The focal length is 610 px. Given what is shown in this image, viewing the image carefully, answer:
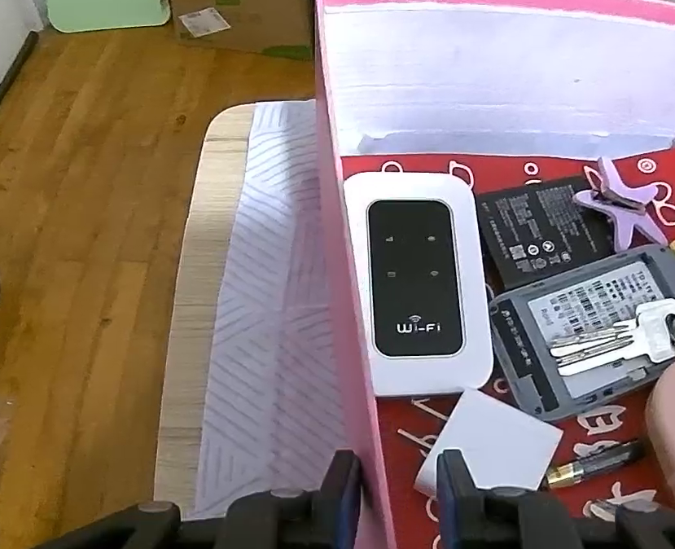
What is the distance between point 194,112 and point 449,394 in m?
1.212

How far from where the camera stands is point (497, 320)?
243 mm

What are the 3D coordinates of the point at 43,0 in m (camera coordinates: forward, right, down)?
(1.447, -0.839, -0.783)

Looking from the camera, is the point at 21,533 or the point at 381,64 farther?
the point at 21,533

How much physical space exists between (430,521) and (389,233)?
0.118m

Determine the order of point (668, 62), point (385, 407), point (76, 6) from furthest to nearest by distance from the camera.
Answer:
point (76, 6), point (668, 62), point (385, 407)

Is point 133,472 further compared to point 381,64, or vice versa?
point 133,472

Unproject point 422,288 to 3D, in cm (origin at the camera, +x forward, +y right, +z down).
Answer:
(24.5, 3.4, 0.6)

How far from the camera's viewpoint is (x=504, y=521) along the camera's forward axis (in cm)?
9.2

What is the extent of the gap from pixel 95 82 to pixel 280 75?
1.546 ft

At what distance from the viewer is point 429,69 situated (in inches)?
10.20

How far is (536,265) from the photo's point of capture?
254mm

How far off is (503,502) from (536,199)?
0.665 ft

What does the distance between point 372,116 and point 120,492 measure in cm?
82.1

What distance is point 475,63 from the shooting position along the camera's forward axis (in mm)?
257

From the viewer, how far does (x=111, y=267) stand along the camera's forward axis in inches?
43.54

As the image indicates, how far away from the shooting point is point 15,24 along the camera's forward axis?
139.2cm

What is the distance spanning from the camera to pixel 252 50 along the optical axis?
4.569 feet

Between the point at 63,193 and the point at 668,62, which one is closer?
the point at 668,62

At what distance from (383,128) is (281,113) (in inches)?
2.65

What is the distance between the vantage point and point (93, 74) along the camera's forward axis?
1402 mm

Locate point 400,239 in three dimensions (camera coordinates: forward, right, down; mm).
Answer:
(254, 26, -15)

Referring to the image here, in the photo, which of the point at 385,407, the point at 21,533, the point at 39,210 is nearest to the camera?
the point at 385,407
